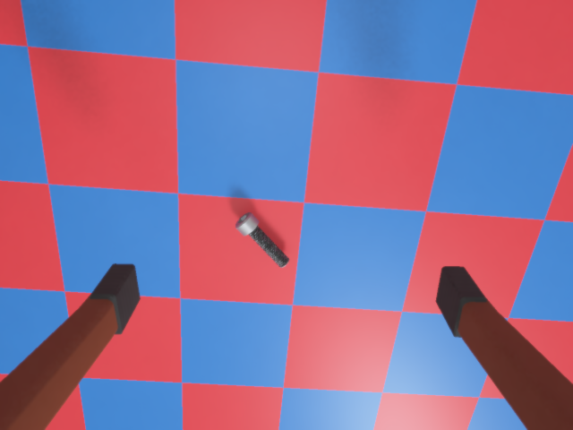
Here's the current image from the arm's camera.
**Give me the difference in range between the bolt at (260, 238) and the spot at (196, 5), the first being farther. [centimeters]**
About 3 centimeters further away.

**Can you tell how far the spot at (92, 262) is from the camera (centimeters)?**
20 centimeters or so.

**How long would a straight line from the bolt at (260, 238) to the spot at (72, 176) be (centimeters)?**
~8 centimeters

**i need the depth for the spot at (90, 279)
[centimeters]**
Approximately 20 centimeters.

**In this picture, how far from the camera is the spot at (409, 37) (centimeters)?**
I'd say 16 centimeters.

